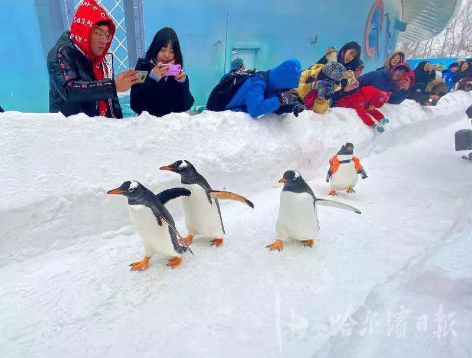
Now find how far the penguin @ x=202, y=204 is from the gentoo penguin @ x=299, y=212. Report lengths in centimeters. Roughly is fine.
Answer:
Around 65 centimeters, point to point.
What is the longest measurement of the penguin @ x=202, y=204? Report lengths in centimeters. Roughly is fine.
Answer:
Somewhere around 62 centimeters.
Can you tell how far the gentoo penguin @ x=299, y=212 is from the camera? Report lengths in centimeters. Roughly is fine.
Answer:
Close to 288 centimeters.
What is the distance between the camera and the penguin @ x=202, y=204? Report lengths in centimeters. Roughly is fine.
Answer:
I'd estimate 286 centimeters.
